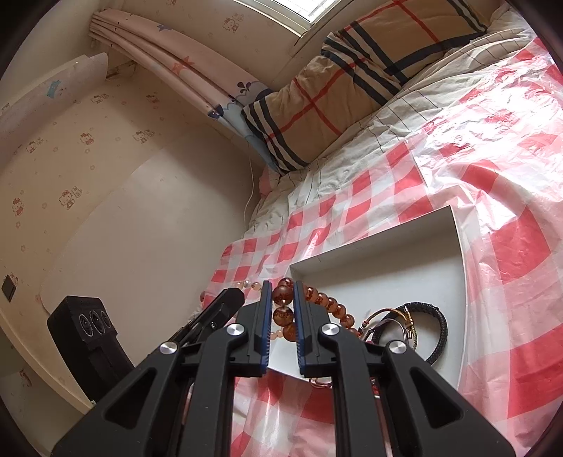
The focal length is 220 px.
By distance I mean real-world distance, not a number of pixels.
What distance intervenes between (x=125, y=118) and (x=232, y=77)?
2.199 ft

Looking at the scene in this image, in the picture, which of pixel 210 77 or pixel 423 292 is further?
pixel 210 77

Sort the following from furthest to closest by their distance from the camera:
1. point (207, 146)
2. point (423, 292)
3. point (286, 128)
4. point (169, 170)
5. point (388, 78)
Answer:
1. point (207, 146)
2. point (169, 170)
3. point (286, 128)
4. point (388, 78)
5. point (423, 292)

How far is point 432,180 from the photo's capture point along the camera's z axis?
26.1 cm

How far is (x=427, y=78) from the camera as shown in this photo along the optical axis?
1.291 ft

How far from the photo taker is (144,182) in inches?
33.65

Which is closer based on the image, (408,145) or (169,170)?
(408,145)

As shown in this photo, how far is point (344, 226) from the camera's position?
396 millimetres

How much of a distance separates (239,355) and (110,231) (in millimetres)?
946

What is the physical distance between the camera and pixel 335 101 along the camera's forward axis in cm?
66.2

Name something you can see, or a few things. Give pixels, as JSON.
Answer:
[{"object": "black braided bracelet", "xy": [438, 324]}, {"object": "amber bead bracelet", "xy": [283, 314]}]

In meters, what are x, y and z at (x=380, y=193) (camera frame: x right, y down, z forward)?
(0.188, -0.081, 0.380)

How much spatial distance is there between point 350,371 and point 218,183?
115.0cm

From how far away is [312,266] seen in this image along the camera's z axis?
36.0 centimetres

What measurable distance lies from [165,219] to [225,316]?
866 mm

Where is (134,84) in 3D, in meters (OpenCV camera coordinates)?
(-1.029, -1.050, 0.951)

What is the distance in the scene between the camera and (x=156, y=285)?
0.752m

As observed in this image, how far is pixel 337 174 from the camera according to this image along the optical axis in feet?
2.048
